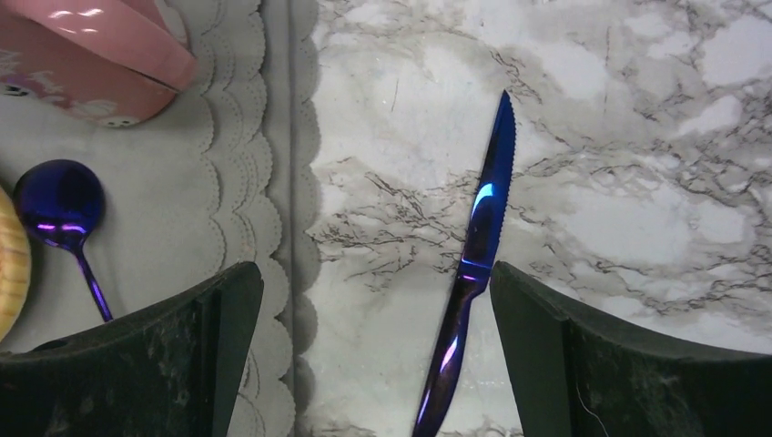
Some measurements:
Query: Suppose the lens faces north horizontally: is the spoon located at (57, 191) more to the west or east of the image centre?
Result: west
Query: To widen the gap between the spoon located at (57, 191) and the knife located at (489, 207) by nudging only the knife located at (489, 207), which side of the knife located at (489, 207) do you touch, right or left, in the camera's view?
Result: left
